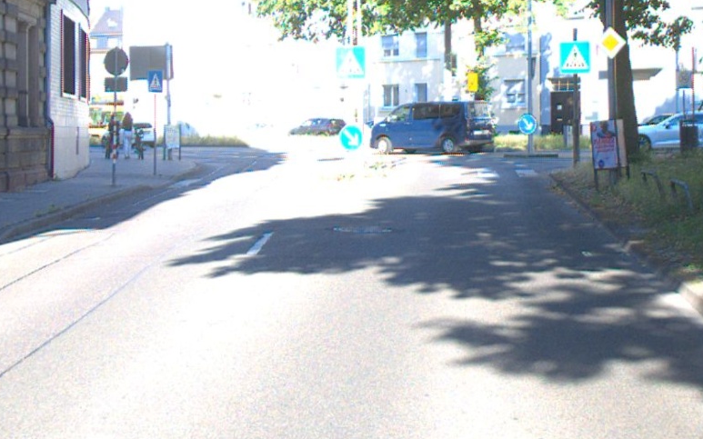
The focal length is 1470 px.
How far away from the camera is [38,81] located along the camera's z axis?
3354 centimetres

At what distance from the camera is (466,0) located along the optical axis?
59.3m

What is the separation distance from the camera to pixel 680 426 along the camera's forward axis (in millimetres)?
7298

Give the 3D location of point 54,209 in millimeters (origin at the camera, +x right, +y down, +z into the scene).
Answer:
(-4937, -164, 24636)

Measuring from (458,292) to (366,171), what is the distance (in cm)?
2168

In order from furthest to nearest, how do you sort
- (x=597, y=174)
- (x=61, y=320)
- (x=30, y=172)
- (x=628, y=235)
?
(x=30, y=172) → (x=597, y=174) → (x=628, y=235) → (x=61, y=320)

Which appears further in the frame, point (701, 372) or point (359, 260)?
point (359, 260)

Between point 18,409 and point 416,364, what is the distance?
2.47 metres

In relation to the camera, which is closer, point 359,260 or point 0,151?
point 359,260

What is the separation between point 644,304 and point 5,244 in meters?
9.90

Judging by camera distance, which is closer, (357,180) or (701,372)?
(701,372)

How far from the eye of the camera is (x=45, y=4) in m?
34.1

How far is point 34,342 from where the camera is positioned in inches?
406

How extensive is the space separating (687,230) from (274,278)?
5.74 metres

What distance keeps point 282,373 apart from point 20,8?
24.0 meters

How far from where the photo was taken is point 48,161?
34490 millimetres

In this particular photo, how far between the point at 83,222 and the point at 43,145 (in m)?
11.4

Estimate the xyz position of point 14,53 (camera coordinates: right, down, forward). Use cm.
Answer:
(-707, -333, 3089)

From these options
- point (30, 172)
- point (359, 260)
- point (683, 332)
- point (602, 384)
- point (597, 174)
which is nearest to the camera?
point (602, 384)

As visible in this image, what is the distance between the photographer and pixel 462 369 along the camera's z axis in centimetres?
906

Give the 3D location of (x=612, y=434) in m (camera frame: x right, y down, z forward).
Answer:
(1.26, 0.98, 7.12)

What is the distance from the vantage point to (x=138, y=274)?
46.7 feet

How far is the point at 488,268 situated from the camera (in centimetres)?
1486
